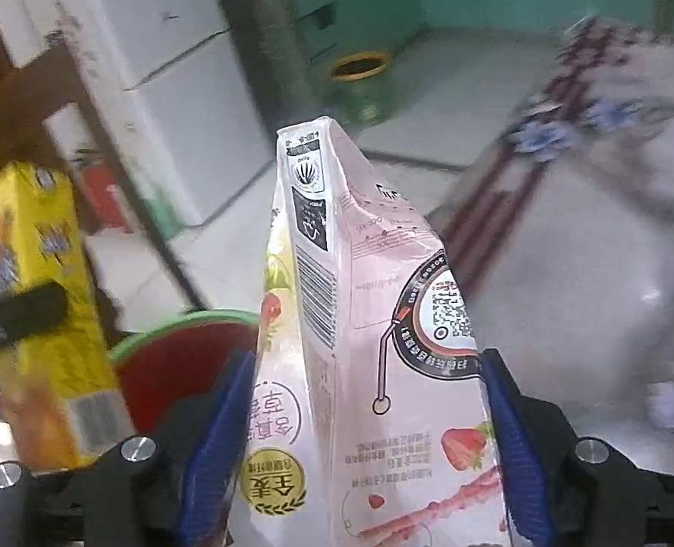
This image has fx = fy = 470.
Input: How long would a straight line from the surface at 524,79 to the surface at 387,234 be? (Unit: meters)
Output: 2.239 m
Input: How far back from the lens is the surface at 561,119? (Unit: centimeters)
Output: 40.0 cm
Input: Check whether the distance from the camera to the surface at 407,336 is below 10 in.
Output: yes
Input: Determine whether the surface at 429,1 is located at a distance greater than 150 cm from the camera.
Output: yes
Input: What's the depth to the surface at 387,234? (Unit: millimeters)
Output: 121 mm
